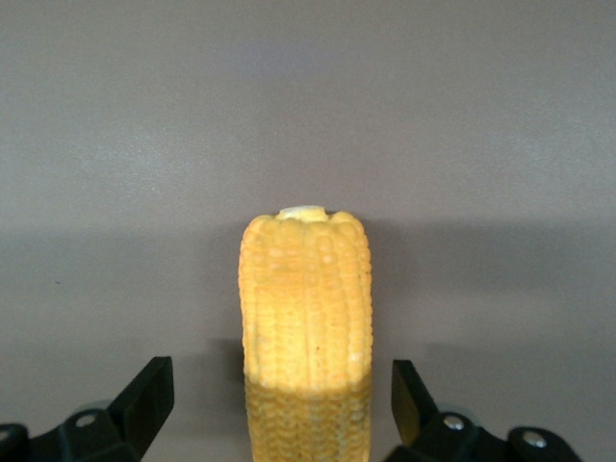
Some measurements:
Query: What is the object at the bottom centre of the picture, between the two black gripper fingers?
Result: A piece of corn on the cob
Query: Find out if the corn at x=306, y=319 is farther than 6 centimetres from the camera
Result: Yes
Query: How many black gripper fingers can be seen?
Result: There are two black gripper fingers.
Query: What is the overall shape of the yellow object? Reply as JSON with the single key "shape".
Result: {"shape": "cylindrical"}
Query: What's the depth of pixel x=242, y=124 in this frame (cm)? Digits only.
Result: 16.5
